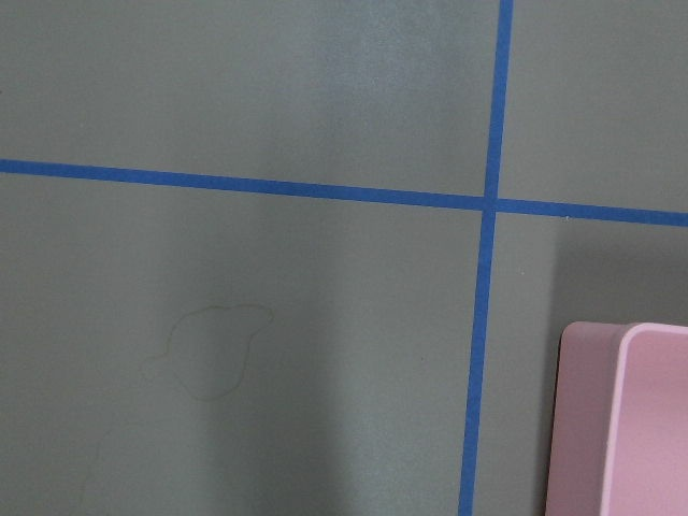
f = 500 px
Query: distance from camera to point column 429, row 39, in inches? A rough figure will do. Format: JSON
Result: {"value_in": 15}
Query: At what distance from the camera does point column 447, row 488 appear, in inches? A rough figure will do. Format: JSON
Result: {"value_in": 14}
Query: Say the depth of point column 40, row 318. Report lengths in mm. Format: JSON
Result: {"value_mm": 374}
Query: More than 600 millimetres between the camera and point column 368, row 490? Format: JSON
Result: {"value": false}
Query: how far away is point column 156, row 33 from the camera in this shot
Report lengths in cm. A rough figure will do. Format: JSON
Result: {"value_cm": 38}
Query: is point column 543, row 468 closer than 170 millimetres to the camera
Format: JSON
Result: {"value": false}
